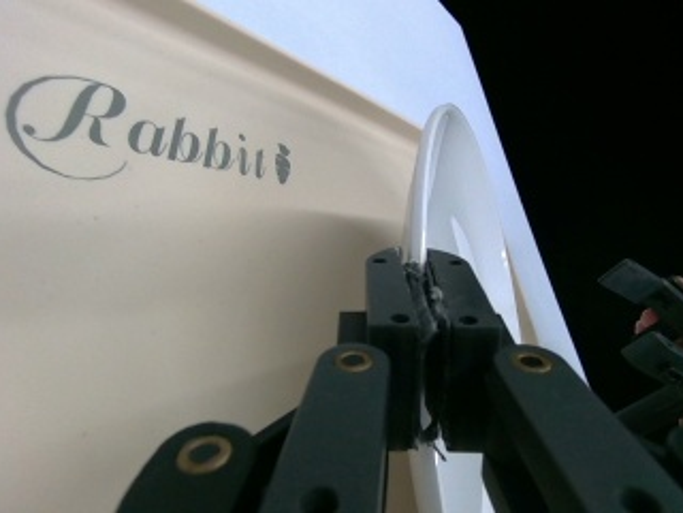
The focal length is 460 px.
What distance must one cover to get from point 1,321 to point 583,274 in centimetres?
121.2

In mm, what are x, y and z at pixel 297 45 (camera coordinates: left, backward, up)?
(22, -239, 108)

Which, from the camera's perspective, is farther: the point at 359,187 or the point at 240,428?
the point at 359,187

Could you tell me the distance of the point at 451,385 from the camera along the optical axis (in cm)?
8.4

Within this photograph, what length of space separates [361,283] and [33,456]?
0.475ft

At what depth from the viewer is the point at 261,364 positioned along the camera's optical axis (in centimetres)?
15.9

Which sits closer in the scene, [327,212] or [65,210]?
[65,210]

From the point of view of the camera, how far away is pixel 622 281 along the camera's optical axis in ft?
1.01

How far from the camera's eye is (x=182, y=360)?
0.14 metres

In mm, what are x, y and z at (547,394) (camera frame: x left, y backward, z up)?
(-29, -62, -19)

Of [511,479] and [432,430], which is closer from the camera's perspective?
[511,479]

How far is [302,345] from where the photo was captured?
0.18m

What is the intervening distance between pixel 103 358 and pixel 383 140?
0.21 metres

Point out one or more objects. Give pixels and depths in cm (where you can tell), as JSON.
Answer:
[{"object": "plate", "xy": [440, 169]}, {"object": "tray", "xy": [137, 298], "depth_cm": 13.0}]

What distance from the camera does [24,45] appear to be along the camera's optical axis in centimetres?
12.5

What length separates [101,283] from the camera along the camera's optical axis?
0.12 meters

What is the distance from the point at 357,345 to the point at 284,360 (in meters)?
0.10

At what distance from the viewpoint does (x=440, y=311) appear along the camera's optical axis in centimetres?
9.1
